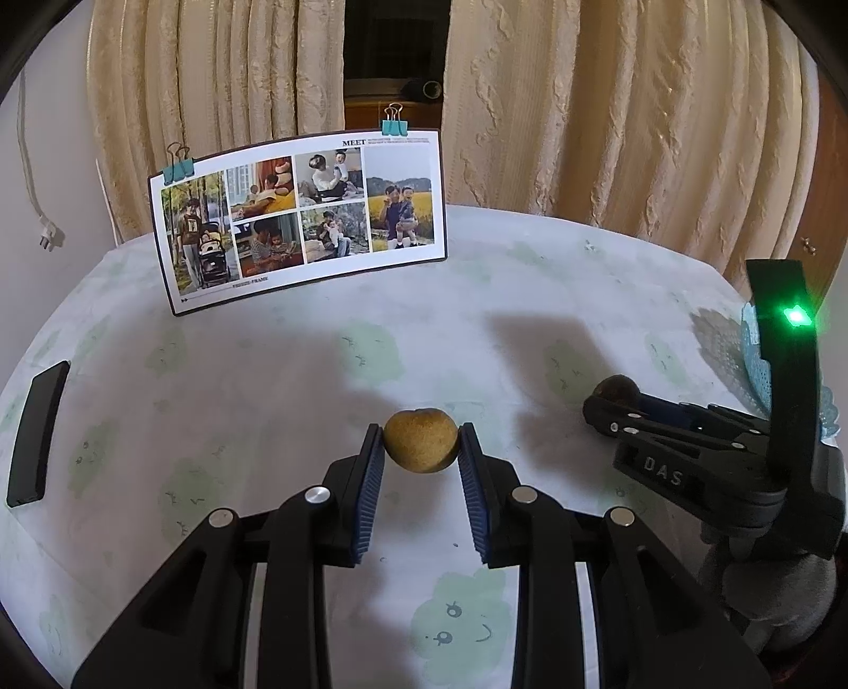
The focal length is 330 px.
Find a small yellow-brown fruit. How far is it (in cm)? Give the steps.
Pixel: (422, 439)
Opposite edges: (419, 409), (423, 473)
Size in pixels = √((423 - 419)² + (473 - 409)²) = 64 px
Real size ≈ 2.3 cm
Depth = focal length · real size / size in pixels = 330 · 2.3 / 64 = 11.9 cm
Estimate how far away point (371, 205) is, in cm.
29.4
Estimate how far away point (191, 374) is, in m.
0.210
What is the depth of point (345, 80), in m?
0.571
